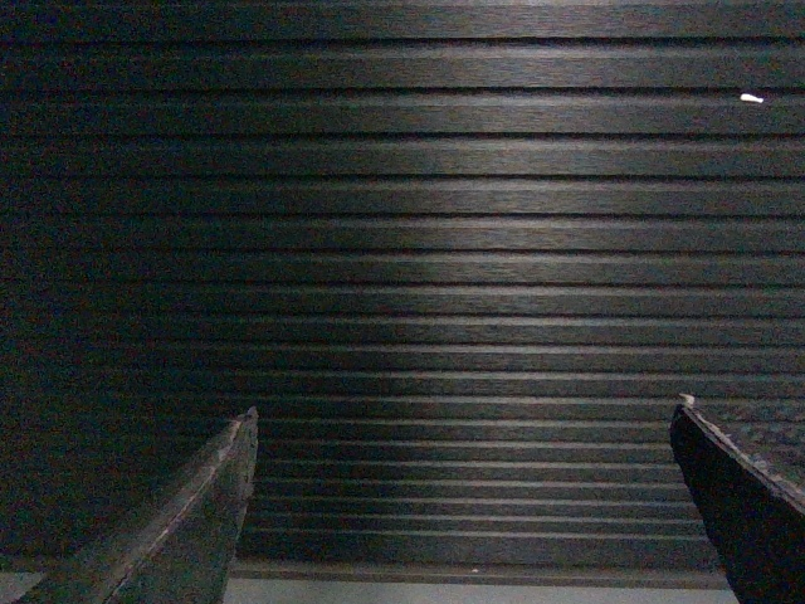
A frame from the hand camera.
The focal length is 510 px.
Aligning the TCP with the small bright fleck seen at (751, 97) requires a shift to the right.
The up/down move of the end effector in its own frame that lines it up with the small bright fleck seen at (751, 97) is 0.04 m up.
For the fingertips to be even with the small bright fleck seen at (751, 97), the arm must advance 0.21 m.
